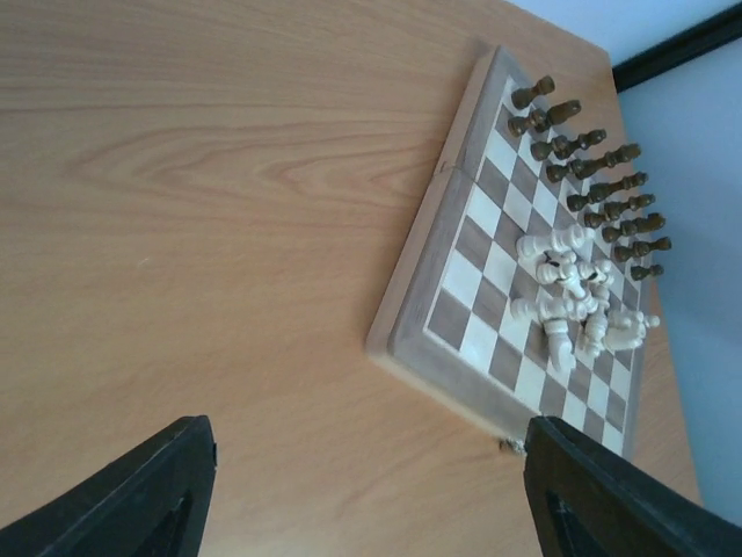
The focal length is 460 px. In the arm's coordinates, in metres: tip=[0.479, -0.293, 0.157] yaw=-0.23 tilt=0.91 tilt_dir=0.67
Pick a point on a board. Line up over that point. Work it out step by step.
Board: at (446, 335)
Spot straight below the gripper: (176, 415)
Offset right in the picture ~ 0.149 m
Offset up in the picture ~ 0.044 m
Picture right, in the arm's axes = (cos(yaw), sin(yaw)) = (cos(-0.23), sin(-0.23)) = (0.974, -0.228)
Picture up, in the arm's axes = (-sin(yaw), cos(yaw)) = (0.228, 0.974)
Move = offset right * picture right + offset up * picture up = 0.149 * (0.974, -0.228) + 0.044 * (0.228, 0.974) = (0.155, 0.009) m
Target = tip + move = (0.479, -0.293) + (0.155, 0.009) = (0.634, -0.284) m
Distance to move = sqrt(0.155**2 + 0.009**2) = 0.155 m
Lined up to begin with (within 0.02 m)? 0.155 >= 0.02, so no
